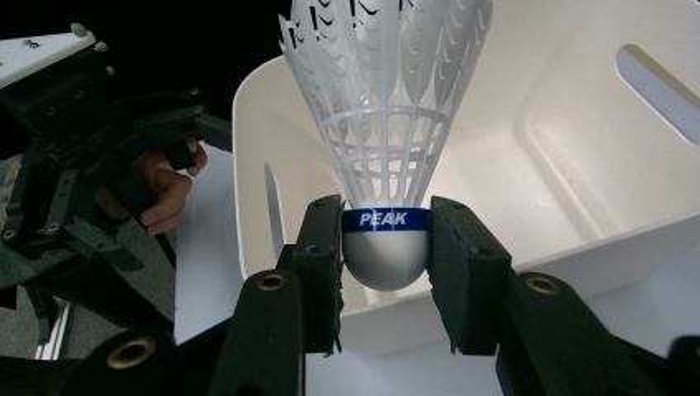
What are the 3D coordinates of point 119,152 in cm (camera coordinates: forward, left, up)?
(23.6, 15.2, 3.0)

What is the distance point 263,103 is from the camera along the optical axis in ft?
0.818

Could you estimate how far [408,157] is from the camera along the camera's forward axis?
8.9cm

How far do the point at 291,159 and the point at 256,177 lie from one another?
66 millimetres

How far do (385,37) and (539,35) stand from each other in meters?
0.257

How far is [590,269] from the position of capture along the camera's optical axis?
0.563ft

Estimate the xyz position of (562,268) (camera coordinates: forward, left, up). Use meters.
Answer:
(0.153, -0.091, -0.030)

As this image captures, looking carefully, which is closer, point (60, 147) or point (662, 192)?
point (60, 147)

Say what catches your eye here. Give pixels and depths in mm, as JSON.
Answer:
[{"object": "white shuttlecock", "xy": [383, 149], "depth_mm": 88}]

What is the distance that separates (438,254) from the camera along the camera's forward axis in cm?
9.0

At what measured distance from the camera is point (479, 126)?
1.100ft

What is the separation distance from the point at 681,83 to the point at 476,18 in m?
0.232

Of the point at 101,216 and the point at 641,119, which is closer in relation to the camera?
the point at 101,216

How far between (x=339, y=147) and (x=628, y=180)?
27.2cm

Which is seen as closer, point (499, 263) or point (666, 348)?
point (499, 263)

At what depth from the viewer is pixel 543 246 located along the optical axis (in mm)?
281

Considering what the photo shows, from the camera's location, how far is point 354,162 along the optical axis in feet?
0.304

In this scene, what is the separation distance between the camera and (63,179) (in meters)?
0.211
